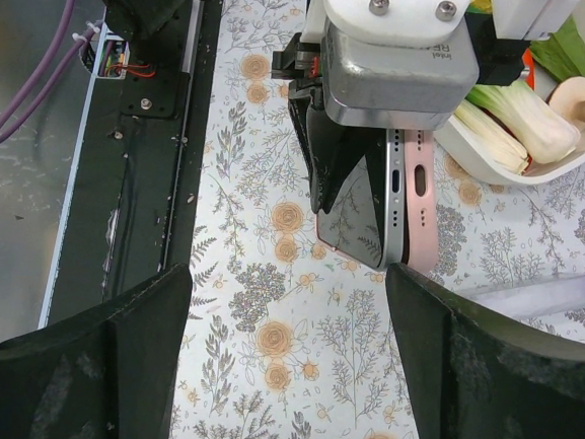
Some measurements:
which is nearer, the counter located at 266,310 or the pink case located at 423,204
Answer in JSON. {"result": "pink case"}
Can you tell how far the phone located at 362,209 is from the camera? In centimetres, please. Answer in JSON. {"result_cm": 18.3}
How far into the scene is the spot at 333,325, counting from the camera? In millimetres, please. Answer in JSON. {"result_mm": 468}
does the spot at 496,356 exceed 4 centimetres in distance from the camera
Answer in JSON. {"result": true}
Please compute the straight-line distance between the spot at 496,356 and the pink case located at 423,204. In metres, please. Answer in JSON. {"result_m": 0.085}
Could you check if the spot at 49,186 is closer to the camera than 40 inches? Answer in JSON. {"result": true}
